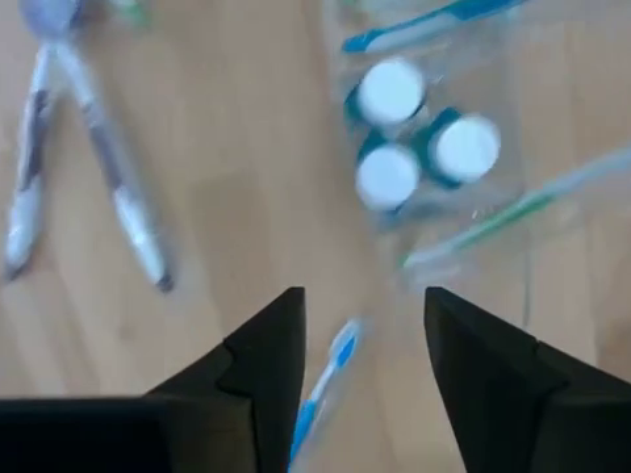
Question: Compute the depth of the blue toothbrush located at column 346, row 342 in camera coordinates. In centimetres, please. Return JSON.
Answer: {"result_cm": 27.2}

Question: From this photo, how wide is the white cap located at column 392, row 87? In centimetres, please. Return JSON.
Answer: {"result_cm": 2.5}

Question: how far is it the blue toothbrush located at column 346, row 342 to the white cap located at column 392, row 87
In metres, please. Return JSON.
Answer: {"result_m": 0.169}

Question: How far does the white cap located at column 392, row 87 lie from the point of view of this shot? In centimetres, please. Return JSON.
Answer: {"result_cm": 15.7}

